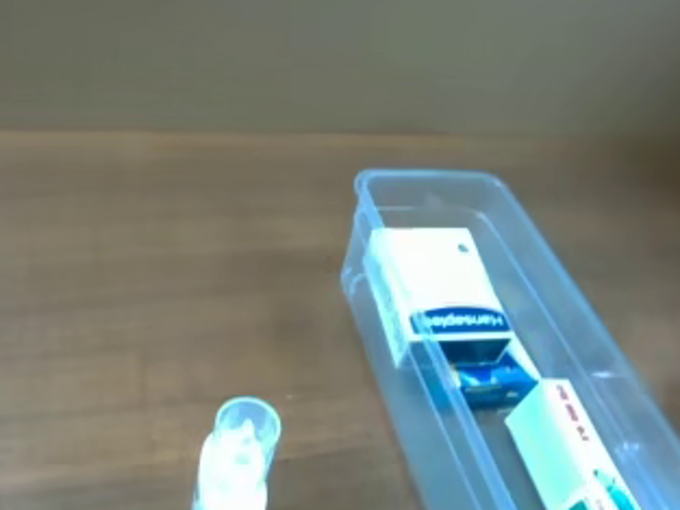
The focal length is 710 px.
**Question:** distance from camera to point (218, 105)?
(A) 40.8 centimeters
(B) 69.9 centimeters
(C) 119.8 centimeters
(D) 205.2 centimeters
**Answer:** (B)

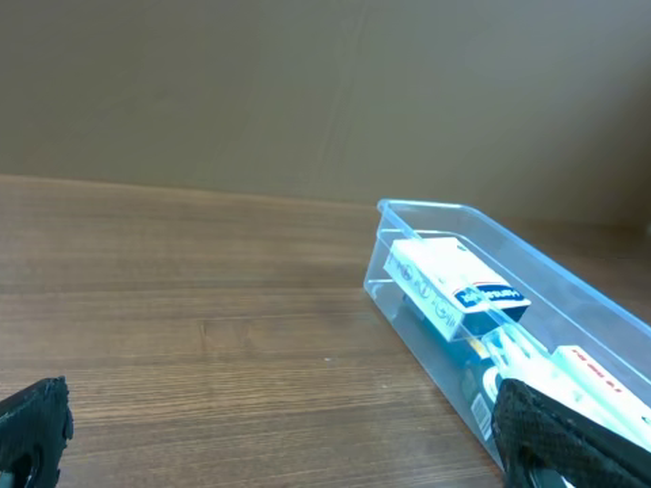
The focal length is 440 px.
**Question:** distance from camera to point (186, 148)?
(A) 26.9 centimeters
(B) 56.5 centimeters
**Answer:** (B)

